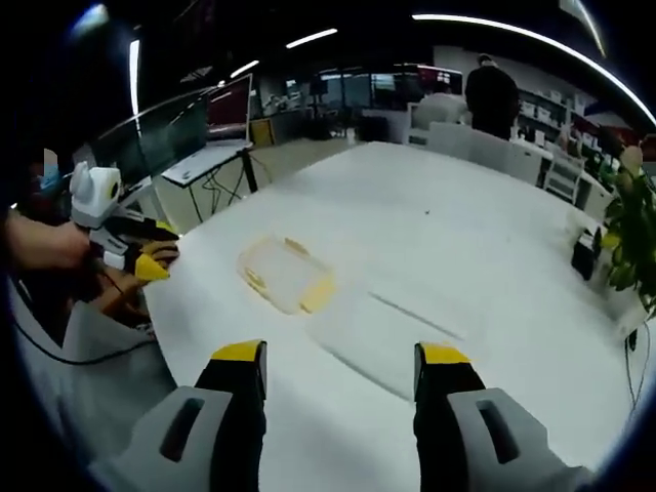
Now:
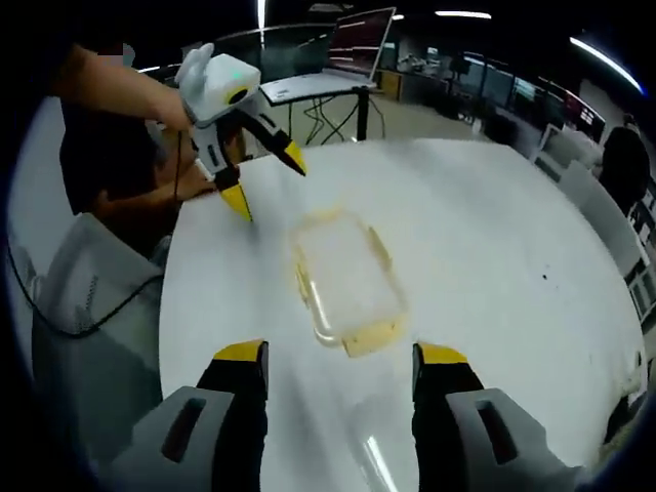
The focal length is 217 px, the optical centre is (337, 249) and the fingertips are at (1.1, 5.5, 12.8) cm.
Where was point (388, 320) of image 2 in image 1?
[321, 284]
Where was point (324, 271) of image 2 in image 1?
[268, 276]
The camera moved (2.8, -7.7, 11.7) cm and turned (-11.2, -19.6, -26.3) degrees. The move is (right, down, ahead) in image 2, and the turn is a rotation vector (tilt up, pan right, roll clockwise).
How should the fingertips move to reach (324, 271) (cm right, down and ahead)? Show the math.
Match in image 1: (268, 276)
Lens distortion: small
Without the rotation = (268, 276) rotated by (11.2, 19.6, 26.3) degrees = (347, 219)
Disparity in y = 219 − 271 = -52 px
Pixels from centre = 219 − 249 = -30 px
Depth = (focal length × move down − pixels from centre × move ahead) / disparity = (217 × (-7.7) − (-30) × 11.7) / (-52) = (-1670.9 − (-351)) / (-52) = -1319.9 / (-52) = 25.4 cm
Right of the camera = (x − centre x) × depth / focal length = (324 − 337) × 25.4 / 217 = -1.5 cm
Down from the camera = (y − centre y) × depth / focal length = (271 − 249) × 25.4 / 217 = 2.6 cm
From the fingertips = (right, down, depth) − fingertips = (-1.5, 2.6, 25.4) − (1.1, 5.5, 12.8) = (-2.6, -2.9, 12.6) cm
Between the fingers? no
